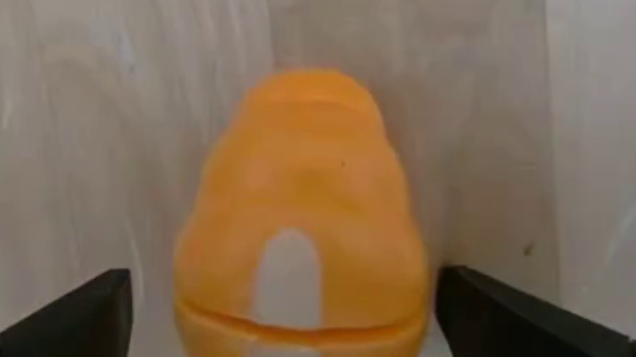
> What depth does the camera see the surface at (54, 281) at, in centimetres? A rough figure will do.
About 10 centimetres from the camera.
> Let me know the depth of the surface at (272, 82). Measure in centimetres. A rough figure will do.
9 centimetres or so.
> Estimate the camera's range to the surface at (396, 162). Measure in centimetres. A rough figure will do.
Somewhere near 9 centimetres.
